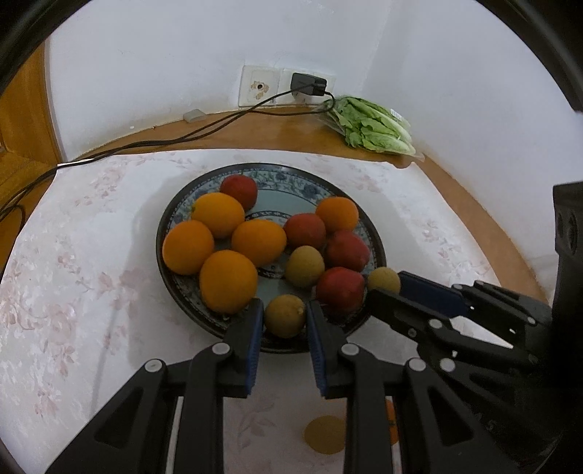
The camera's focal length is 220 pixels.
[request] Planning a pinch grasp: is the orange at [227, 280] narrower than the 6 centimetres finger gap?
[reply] yes
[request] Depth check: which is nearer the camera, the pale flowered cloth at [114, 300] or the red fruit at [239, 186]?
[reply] the pale flowered cloth
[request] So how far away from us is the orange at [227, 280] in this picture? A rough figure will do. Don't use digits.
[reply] eleven centimetres
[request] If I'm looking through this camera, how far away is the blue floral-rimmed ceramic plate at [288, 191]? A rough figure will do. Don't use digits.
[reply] twenty-one centimetres
